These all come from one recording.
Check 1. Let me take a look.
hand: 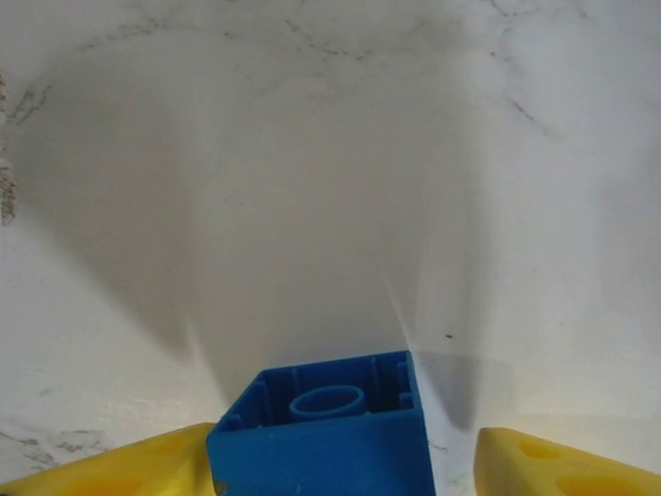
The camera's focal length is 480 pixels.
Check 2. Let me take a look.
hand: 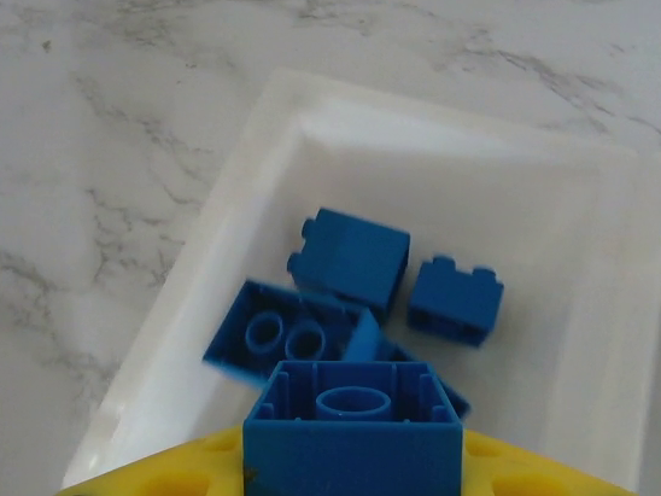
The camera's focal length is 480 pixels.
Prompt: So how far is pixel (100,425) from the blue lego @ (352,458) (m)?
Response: Around 0.089 metres, point to point.

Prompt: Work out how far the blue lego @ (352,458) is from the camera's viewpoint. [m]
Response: 0.066 metres.

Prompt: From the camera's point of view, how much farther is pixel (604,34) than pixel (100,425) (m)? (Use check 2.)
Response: About 0.128 metres further away.

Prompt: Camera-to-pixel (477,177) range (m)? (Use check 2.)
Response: It's roughly 0.157 metres from the lens.

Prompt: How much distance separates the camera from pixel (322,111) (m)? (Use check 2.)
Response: It's roughly 0.158 metres from the lens.

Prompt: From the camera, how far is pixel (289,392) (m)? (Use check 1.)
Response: The camera is 0.093 metres from pixel (289,392).

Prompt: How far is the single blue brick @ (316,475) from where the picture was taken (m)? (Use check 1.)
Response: 0.065 metres or so.

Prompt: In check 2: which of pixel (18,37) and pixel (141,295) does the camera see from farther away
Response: It's pixel (18,37).

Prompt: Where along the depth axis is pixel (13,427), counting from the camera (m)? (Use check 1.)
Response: Roughly 0.105 metres.

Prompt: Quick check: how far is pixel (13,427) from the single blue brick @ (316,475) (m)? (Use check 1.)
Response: Estimated: 0.079 metres.

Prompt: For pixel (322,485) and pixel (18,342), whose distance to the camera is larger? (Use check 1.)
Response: That would be pixel (18,342).

